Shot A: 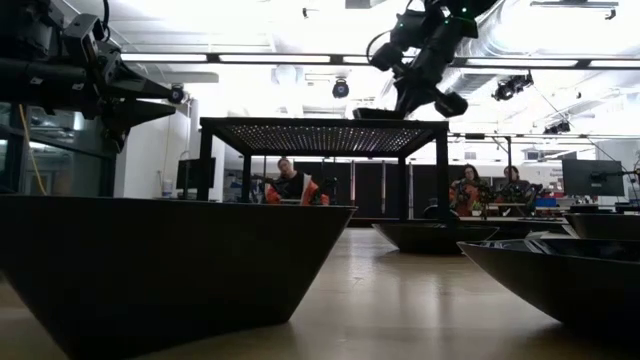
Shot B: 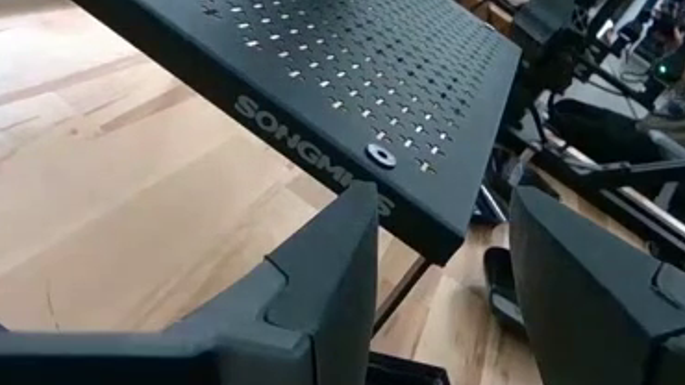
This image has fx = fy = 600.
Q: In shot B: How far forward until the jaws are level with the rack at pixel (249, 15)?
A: 9.8 cm
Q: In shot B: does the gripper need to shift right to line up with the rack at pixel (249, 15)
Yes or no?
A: no
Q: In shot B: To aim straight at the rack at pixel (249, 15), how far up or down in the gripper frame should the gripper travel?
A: up: 1.8 cm
